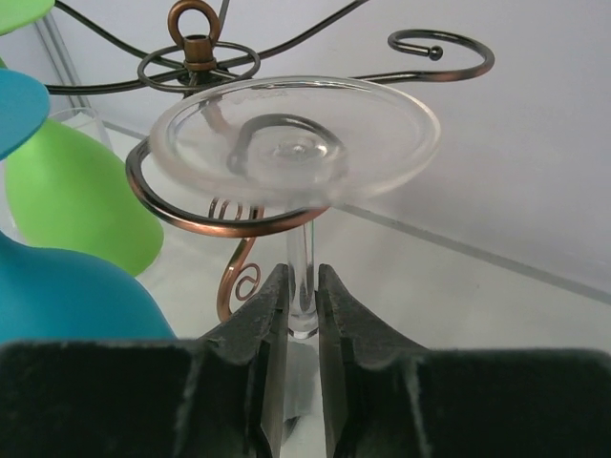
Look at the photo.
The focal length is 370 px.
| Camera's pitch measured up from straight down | 48° |
